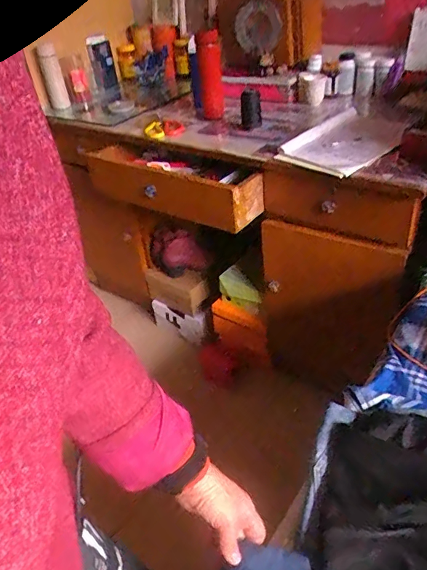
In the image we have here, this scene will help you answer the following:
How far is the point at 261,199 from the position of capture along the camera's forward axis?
120.0 centimetres

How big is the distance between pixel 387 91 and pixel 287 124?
0.33 metres

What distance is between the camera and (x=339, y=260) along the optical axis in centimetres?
109.6

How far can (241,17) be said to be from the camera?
1.48 m

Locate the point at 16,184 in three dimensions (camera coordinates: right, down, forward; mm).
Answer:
(-81, -41, 188)

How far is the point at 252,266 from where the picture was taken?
135.7cm

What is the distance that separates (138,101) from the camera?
1.78m

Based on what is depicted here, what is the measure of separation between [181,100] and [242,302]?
825 millimetres

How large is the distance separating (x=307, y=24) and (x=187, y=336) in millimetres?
1054

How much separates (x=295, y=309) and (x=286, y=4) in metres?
0.94

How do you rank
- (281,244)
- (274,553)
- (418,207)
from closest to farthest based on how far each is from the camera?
(274,553)
(418,207)
(281,244)

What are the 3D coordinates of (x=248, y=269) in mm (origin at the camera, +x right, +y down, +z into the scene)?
(106, -45, 1373)

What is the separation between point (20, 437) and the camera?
155 millimetres

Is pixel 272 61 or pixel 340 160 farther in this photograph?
pixel 272 61

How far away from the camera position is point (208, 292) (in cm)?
153.2

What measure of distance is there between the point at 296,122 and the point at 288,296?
21.22 inches

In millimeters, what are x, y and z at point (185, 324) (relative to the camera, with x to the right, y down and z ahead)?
(-99, 141, 1619)

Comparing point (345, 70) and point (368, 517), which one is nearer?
point (368, 517)

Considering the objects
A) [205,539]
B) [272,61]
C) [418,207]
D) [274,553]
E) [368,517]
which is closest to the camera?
[274,553]

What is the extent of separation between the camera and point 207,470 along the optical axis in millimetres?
489

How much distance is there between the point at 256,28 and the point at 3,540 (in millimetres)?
1603

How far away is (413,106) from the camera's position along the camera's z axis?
1148 mm

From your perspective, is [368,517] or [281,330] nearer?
[368,517]
